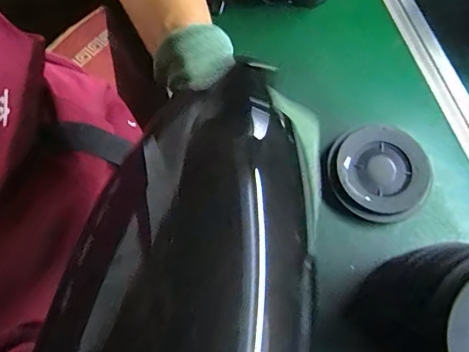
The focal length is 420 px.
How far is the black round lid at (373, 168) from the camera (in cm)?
51.4
